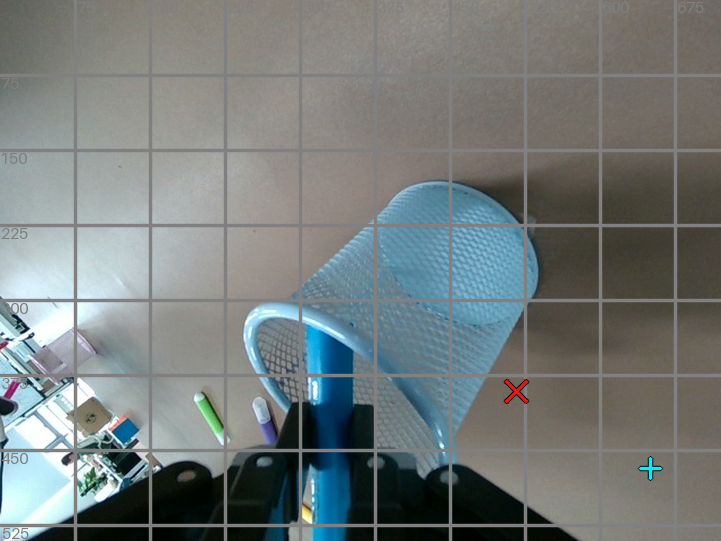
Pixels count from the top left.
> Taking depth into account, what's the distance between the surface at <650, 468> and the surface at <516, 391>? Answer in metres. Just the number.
0.073
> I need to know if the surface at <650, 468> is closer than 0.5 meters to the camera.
yep
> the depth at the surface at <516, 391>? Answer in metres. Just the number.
0.245
